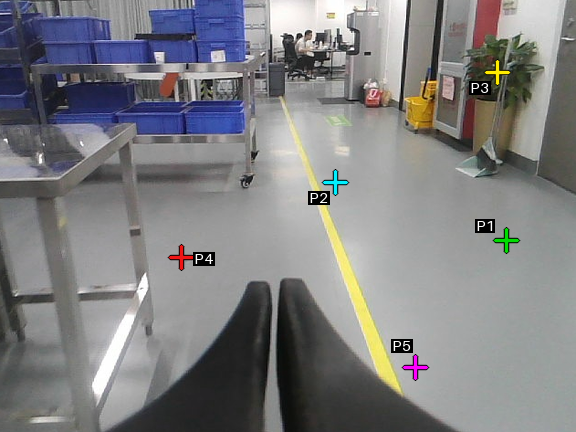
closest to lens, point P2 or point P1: Point P1
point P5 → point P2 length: 1.97 metres
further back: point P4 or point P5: Point P4
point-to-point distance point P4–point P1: 1.67 metres
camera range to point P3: 3.47 metres
